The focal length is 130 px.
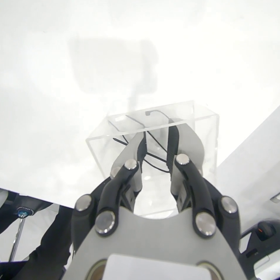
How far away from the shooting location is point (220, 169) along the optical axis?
984 millimetres

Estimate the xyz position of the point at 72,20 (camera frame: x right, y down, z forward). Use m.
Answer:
(-0.049, -0.088, 0.096)

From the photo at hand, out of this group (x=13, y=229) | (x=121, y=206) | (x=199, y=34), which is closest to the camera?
(x=121, y=206)

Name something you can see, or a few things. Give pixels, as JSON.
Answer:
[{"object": "small clear box", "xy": [98, 151]}]

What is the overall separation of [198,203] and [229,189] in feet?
4.387

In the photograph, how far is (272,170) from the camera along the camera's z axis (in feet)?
3.198

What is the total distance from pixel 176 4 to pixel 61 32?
0.289 feet

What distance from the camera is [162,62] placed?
10.6 cm

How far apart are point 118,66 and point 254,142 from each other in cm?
113.9

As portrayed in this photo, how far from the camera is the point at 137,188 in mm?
92

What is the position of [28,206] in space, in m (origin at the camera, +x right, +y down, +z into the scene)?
(-0.467, 0.277, 0.659)

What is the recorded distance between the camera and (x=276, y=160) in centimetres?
92.8

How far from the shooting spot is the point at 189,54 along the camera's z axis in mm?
101

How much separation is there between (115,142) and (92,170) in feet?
0.155

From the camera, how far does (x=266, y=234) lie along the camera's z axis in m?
1.220

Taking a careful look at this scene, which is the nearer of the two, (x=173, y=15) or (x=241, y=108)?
(x=173, y=15)

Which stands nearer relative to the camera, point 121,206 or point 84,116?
point 121,206

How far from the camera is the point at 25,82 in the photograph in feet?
0.393
